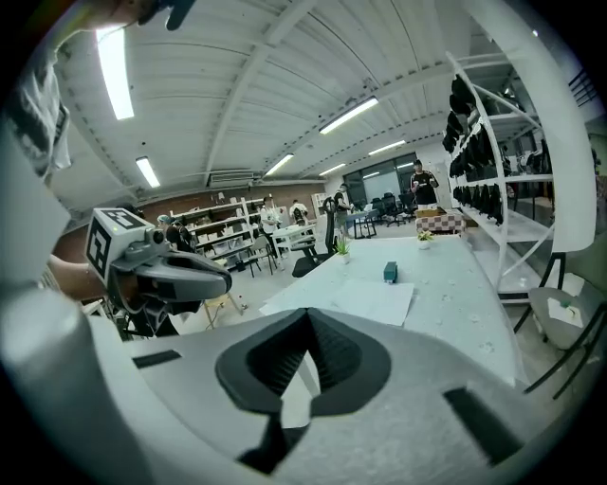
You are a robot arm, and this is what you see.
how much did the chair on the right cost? can't tell from a photo
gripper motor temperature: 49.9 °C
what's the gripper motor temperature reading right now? the gripper motor is reading 49.9 °c.
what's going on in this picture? it's a fisheye view from a gripper over a light-coloured table with a small teal object and little potted plants on it, in a workshop-like room with shelves, chairs and a few people in the background.
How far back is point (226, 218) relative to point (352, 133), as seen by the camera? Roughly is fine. approximately 0.8 m
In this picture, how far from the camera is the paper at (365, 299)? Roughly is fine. approximately 0.4 m
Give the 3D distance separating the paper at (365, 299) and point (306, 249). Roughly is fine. approximately 1.1 m
